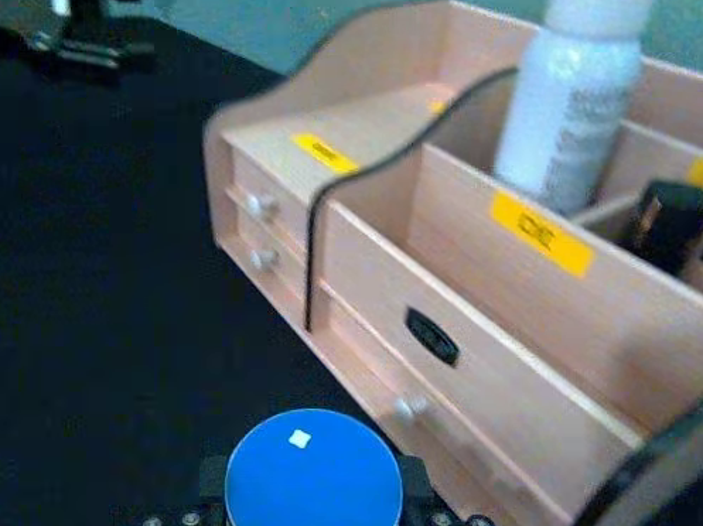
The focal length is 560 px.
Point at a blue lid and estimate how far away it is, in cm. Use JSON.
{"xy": [313, 478], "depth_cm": 14.9}
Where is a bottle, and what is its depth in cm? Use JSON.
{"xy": [580, 71], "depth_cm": 20.8}
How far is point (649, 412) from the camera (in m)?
0.213
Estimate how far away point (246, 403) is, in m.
0.287
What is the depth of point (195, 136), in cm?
52.5
